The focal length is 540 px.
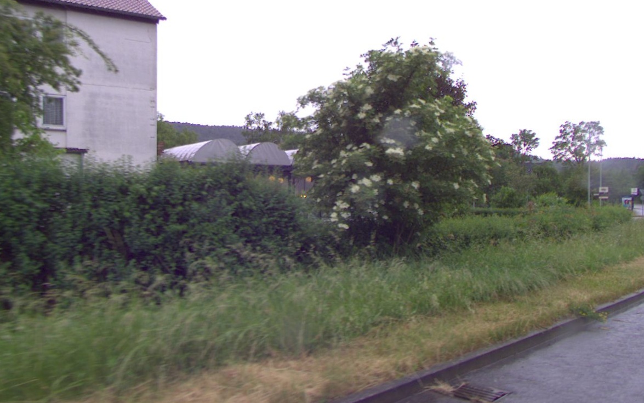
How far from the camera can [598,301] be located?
854 cm

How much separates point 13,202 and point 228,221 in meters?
3.02

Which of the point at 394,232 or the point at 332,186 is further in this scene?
the point at 394,232

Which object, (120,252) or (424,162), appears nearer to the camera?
(120,252)

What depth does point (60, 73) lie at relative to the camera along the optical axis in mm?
7963

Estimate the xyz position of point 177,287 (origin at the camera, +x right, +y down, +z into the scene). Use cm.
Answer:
(-187, 107, 687)

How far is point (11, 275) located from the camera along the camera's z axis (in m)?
5.51

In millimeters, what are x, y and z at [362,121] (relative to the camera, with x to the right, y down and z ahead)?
(678, -1353, 9805)

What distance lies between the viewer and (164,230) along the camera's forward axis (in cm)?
718

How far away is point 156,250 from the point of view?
22.9 feet

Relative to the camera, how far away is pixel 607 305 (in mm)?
8619

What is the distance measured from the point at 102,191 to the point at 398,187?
4982 millimetres

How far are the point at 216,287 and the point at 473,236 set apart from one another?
7.98 m

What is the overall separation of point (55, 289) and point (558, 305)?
651 centimetres

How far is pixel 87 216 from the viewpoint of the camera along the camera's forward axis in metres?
6.36

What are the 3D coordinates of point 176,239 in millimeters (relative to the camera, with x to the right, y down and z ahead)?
(-1974, 498, 7214)

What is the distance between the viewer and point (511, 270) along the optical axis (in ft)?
31.6

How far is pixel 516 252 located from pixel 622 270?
213 centimetres

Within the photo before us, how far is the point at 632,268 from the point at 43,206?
11862 mm

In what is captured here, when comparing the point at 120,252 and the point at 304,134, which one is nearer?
the point at 120,252

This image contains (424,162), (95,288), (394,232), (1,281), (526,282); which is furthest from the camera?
(394,232)

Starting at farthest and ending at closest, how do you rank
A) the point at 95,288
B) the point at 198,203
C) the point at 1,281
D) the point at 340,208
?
the point at 340,208, the point at 198,203, the point at 95,288, the point at 1,281

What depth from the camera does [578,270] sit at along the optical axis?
37.6 feet
